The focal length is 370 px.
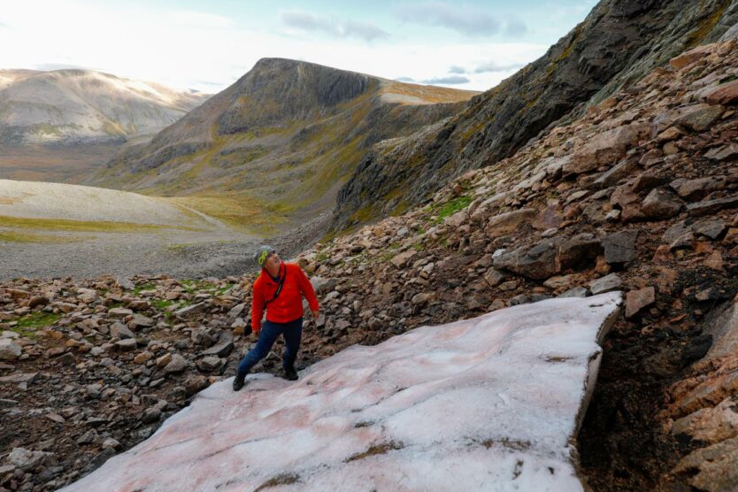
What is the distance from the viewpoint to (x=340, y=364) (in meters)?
7.53

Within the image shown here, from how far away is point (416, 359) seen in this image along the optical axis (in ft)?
19.7

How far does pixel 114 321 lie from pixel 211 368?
433 cm

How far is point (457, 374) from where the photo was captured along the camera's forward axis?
4.81m

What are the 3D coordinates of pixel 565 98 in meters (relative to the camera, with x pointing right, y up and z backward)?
(13.40, 10.07, -25.15)

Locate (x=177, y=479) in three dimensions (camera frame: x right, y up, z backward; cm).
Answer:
(-250, -304, -477)

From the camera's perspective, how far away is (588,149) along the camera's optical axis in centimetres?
1026

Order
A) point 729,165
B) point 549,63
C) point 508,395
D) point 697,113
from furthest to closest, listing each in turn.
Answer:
point 549,63
point 697,113
point 729,165
point 508,395

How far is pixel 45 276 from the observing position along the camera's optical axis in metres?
30.4

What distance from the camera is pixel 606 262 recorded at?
6.82 meters

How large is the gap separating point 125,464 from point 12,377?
4779 millimetres

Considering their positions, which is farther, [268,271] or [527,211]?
[527,211]

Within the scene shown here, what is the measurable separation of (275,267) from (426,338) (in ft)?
10.7

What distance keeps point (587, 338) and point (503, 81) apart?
44.3 meters

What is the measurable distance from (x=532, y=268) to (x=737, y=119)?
526 centimetres

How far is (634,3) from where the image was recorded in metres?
25.6

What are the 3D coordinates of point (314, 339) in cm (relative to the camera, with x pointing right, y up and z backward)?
(-145, -249, -978)

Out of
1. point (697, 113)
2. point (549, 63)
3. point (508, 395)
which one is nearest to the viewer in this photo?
point (508, 395)

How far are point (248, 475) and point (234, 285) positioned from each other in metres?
12.0

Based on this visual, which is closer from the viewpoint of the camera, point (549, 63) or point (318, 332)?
point (318, 332)

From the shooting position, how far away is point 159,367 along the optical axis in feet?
29.9

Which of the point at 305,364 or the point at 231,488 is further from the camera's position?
the point at 305,364

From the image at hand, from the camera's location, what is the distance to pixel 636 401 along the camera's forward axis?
395 cm
